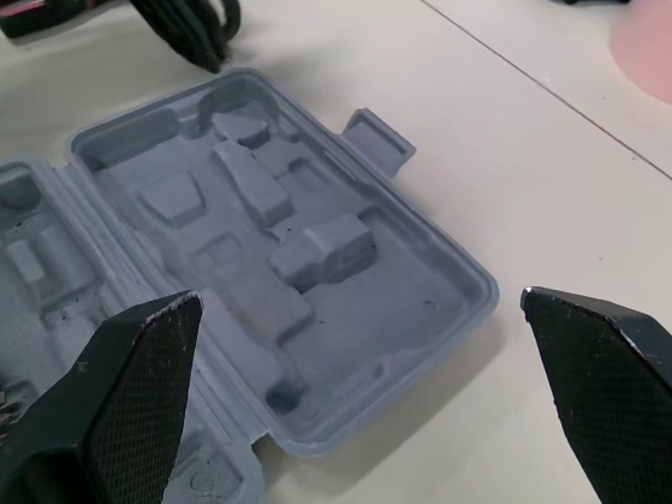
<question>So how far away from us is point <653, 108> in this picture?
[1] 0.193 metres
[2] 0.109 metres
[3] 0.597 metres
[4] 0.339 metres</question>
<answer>4</answer>
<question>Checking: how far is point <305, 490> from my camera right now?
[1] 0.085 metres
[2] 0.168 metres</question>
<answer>2</answer>
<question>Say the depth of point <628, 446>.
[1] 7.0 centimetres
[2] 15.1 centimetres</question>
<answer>1</answer>
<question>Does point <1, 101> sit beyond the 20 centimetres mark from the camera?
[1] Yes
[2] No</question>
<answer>1</answer>
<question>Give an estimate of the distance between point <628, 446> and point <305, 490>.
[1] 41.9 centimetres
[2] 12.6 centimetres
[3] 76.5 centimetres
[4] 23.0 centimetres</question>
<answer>2</answer>
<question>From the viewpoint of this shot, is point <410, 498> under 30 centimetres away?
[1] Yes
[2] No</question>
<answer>1</answer>
